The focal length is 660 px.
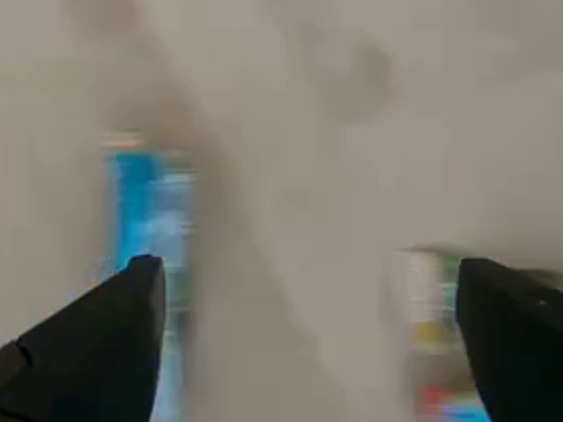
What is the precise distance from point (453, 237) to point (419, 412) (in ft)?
0.264

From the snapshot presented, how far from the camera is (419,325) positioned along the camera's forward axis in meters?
0.288

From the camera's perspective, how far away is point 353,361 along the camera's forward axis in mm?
292

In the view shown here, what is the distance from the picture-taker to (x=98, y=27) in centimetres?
25.8

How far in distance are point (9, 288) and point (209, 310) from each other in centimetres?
8.7

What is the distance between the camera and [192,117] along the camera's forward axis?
26.7 cm

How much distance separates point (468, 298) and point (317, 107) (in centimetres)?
17.2

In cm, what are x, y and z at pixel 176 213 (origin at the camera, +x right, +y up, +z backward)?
(-4.4, -0.1, -27.4)

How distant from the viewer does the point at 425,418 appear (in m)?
0.299

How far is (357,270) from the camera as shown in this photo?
11.12 inches

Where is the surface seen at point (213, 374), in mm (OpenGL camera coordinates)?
(-30, -71, -293)

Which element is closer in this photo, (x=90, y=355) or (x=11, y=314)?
(x=90, y=355)

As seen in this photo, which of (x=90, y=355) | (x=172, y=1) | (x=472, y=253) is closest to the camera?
(x=90, y=355)

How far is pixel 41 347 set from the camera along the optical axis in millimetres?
71

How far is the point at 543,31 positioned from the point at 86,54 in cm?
18.2

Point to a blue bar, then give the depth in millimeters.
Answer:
(139, 200), 271 millimeters

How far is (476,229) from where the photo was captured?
27.9 cm

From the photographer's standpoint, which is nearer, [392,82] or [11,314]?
[392,82]
